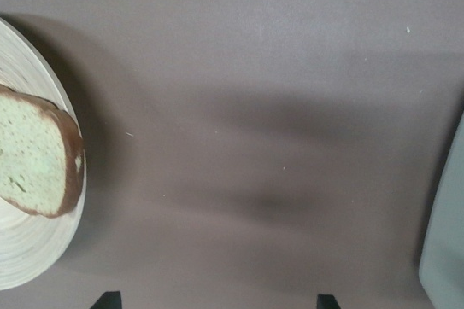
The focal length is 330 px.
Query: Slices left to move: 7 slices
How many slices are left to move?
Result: There are 7 slices left to move.
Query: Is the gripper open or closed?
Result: The gripper is open.
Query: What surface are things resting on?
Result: A plain, brownish-grey tabletop
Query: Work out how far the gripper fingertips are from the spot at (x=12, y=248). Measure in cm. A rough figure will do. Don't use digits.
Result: Thirty-seven centimetres.
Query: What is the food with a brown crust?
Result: Bread
